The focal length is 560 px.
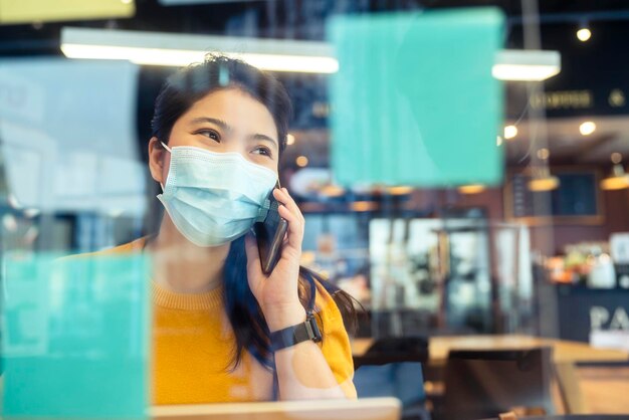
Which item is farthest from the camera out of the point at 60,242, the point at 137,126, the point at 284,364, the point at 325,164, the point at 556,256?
the point at 556,256

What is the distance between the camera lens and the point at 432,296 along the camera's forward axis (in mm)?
7348

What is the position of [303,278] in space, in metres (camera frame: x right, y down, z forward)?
(-0.03, 0.17, 1.35)

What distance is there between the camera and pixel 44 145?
109 inches

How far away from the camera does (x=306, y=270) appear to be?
4.51ft

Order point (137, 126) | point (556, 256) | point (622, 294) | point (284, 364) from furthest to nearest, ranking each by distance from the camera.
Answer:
point (556, 256)
point (622, 294)
point (137, 126)
point (284, 364)

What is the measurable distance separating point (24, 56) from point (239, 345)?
2364 mm

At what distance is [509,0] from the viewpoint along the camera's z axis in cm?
382

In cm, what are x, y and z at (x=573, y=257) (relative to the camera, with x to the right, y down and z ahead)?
(353, 65, 761)

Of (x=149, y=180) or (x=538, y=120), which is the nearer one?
(x=149, y=180)

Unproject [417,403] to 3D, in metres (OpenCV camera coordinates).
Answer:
(0.33, 0.61, 1.77)

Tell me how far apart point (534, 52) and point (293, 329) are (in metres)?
2.74

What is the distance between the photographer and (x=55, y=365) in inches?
61.4

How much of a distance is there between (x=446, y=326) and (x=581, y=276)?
1.84 meters

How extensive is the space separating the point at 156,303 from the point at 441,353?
162 cm

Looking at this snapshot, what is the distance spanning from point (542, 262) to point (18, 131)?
657cm

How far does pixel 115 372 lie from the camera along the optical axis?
1.54 m

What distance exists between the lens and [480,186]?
25.9ft

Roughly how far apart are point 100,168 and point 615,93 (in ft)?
13.8

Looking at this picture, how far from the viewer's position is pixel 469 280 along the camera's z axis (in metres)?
7.98

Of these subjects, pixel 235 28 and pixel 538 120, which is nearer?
pixel 235 28

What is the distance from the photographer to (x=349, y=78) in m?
3.10

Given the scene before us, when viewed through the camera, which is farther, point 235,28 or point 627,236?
point 627,236
